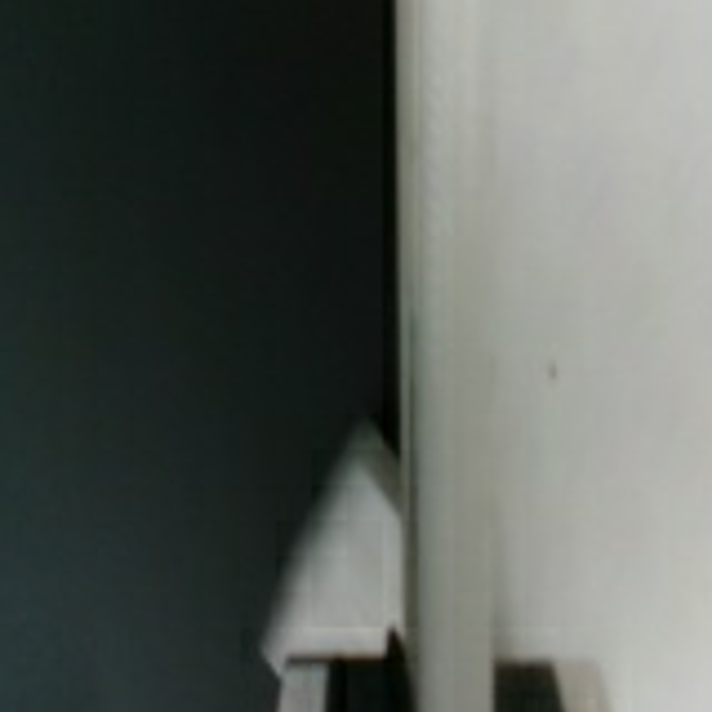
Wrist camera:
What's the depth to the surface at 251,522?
17.3 centimetres.
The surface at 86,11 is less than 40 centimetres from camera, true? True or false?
True
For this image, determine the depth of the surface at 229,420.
17.1 centimetres, roughly.
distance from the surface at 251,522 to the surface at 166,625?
Around 2.5 centimetres.
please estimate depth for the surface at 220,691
Maybe 17.6 centimetres.
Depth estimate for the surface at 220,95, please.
I'd estimate 16.5 centimetres.
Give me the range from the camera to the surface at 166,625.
Close to 17.5 centimetres.
